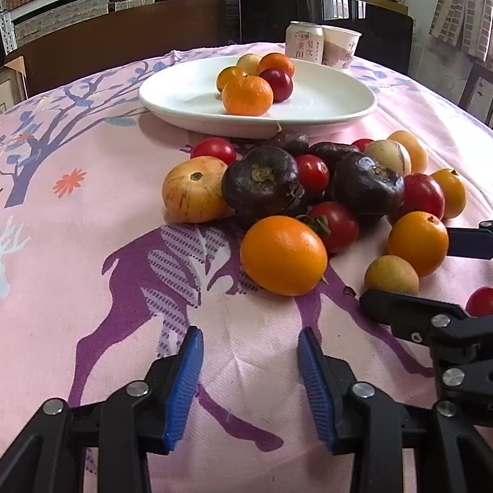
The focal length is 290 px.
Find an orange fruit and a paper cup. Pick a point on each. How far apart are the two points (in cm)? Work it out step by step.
Orange fruit: pixel (283, 255), depth: about 12.4 cm
Paper cup: pixel (341, 42), depth: about 35.9 cm
Offset across the image: about 39.7 cm
Depth offset = 35.9 - 12.4 = 23.5 cm
Total distance = sqrt(offset across the image^2 + depth offset^2) = sqrt(39.7^2 + 23.5^2) = 46.1 cm
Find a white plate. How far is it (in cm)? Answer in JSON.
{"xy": [328, 99], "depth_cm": 29.9}
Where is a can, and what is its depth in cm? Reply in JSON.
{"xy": [304, 38], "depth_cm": 34.8}
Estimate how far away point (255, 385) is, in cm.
11.6
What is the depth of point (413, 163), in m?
0.188
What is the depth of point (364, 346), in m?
0.127
